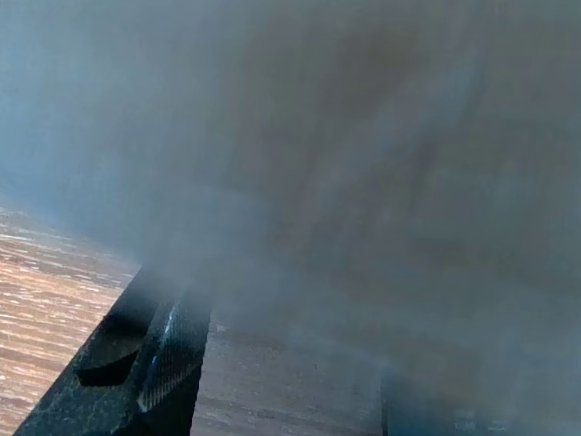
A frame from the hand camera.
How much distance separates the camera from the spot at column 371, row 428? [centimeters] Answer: 13.7 cm
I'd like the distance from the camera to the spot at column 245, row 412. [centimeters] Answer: 14.0 cm
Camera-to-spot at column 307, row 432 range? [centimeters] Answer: 13.9 cm
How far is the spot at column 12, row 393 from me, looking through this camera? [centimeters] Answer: 15.1 cm
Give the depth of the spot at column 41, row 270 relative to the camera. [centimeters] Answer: 14.4 cm
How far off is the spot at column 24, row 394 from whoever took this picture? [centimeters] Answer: 15.0 cm
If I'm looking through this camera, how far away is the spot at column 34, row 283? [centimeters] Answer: 14.5 cm
